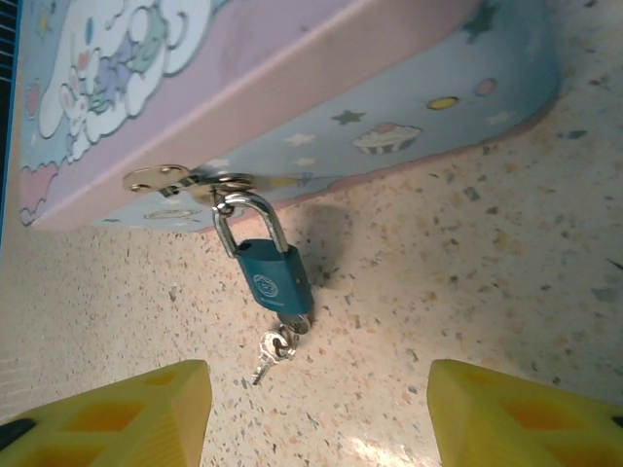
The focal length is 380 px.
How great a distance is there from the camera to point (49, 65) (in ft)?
0.428

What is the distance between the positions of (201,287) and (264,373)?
0.195ft

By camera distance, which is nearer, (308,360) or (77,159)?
(77,159)

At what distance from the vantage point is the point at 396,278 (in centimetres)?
12.3

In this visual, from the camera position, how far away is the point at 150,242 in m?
0.233

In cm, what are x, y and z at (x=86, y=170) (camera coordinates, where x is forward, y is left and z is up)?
(10.2, 6.1, 1.8)

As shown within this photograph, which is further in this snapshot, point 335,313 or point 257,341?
point 257,341

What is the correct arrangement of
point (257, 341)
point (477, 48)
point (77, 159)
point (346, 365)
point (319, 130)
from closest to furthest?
point (477, 48)
point (319, 130)
point (77, 159)
point (346, 365)
point (257, 341)

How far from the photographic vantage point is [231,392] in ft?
0.572

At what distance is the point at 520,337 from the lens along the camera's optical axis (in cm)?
9.9

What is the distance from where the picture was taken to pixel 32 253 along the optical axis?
1.345ft

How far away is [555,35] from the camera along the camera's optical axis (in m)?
0.097

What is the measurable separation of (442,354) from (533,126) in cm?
6.8

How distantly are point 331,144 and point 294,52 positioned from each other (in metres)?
0.039

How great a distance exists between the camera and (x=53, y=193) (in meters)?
0.119

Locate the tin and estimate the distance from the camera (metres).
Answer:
[292,88], 0.065 metres

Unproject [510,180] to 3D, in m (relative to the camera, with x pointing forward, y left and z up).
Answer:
(0.102, -0.053, 0.015)

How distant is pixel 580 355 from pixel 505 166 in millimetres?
51
